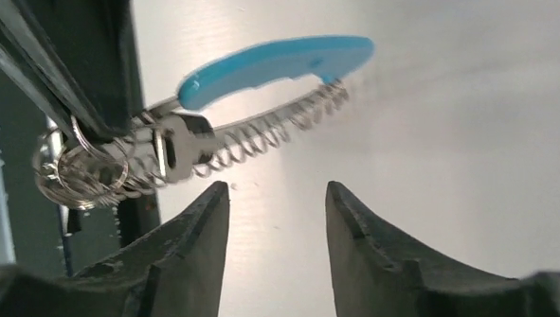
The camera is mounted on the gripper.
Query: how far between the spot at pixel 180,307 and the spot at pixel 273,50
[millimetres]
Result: 99 mm
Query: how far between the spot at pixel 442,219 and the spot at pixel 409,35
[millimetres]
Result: 129 mm
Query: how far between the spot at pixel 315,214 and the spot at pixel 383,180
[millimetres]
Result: 57 mm
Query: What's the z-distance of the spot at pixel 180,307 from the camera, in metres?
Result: 0.080 m
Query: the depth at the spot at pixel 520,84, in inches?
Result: 10.3 in
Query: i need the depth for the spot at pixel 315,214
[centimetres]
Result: 30.9 cm
